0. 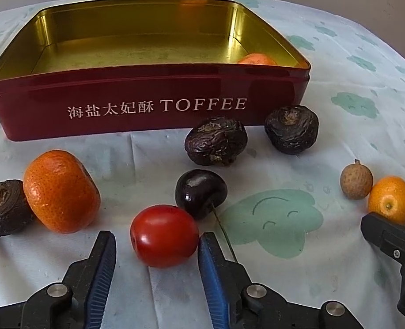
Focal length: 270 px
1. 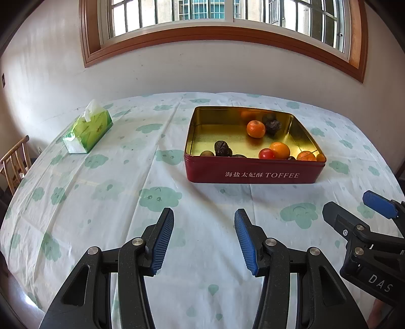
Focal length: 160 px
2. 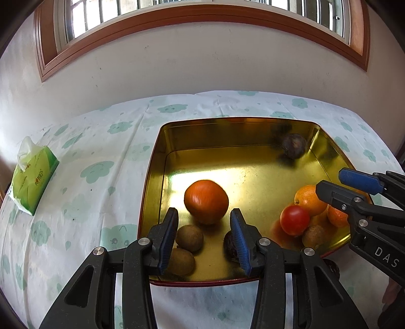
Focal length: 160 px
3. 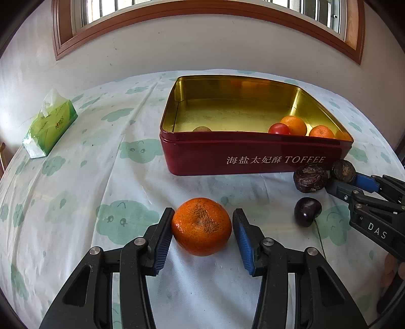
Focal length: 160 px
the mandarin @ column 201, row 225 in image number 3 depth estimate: 9.3 centimeters.
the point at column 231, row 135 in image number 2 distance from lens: 21.1 centimeters.
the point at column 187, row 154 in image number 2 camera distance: 21.8 centimeters.
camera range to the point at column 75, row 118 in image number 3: 25.6 centimeters.
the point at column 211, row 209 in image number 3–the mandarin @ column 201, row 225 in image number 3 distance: 1.3 centimeters.
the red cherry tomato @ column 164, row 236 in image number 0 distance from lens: 10.9 centimeters.
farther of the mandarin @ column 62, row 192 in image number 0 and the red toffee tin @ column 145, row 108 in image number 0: The red toffee tin.
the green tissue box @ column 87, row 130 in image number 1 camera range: 29.8 centimeters.
